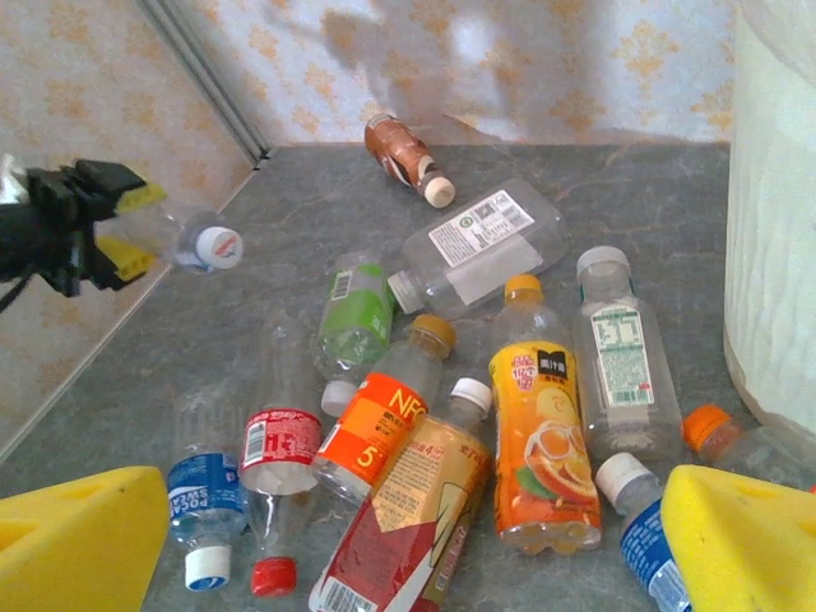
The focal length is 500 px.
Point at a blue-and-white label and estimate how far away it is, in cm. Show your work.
Position in the image: (202, 483)
Endpoints: (199, 455), (205, 509)
Span in the image = √((205 − 199)² + (509 − 455)²) = 54 px
True span ≈ 4.2 cm
Distance from the camera = focal length × true span / span in the image = 500 × 4.2 / 54 = 38.9 cm
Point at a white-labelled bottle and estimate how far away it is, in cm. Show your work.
Position in the image: (505, 235)
Endpoints: (396, 296), (555, 208)
Span in the image = √((555 − 396)² + (296 − 208)²) = 182 px
True span ≈ 16.3 cm
Distance from the camera = focal length × true span / span in the image = 500 × 16.3 / 182 = 44.8 cm
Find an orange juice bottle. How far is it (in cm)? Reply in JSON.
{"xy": [548, 504], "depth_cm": 28.4}
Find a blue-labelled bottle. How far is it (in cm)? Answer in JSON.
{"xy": [208, 519], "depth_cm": 37.7}
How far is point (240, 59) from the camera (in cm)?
74.2
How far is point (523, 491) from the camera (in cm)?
29.2
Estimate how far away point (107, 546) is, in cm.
7.6
